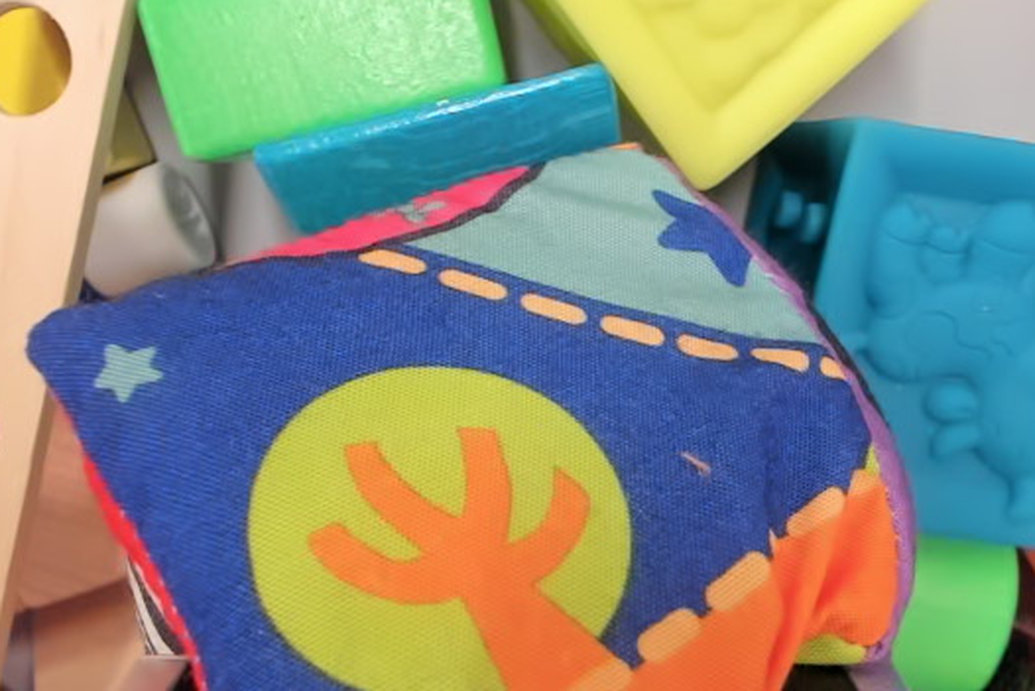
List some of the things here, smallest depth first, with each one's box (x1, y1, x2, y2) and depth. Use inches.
- blue rubber block: [254, 65, 620, 232], 4.8 in
- white plastic cylinder: [85, 163, 216, 297], 6.4 in

